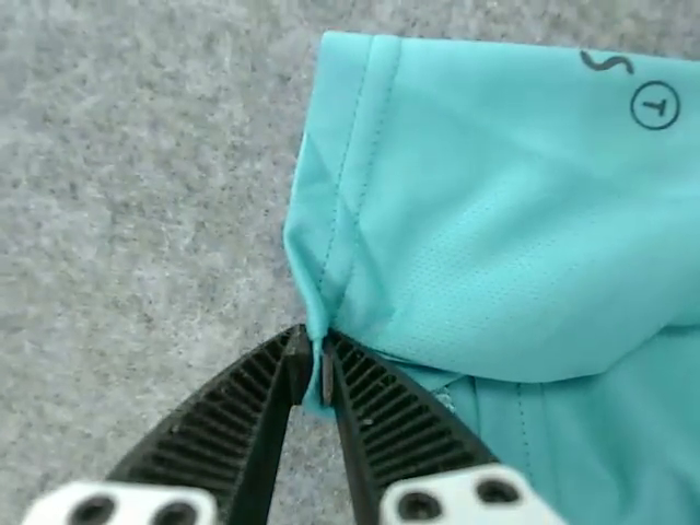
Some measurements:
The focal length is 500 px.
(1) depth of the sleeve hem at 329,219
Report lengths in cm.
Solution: 12.7 cm
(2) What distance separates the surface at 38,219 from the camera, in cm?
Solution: 13.5 cm
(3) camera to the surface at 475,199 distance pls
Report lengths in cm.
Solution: 12.3 cm
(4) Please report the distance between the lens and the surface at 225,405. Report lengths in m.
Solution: 0.097 m
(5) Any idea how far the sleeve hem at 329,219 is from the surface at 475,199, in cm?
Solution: 3.6 cm
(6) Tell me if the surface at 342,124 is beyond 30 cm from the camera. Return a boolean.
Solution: false
